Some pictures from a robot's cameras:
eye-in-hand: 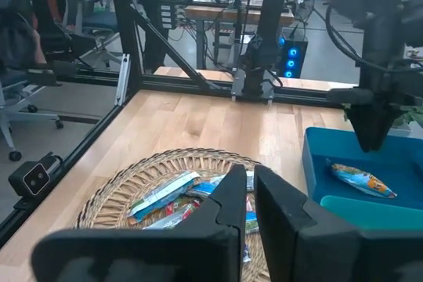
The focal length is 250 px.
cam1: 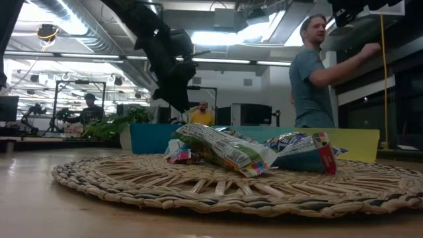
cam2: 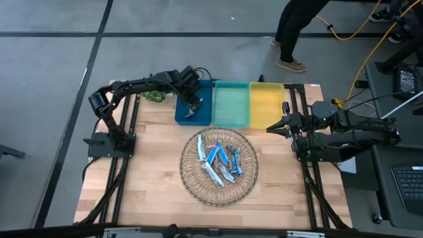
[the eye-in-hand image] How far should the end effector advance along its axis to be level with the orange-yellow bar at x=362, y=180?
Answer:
32.2 cm ahead.
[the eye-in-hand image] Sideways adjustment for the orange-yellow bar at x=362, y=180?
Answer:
About 24.2 cm right, I think.
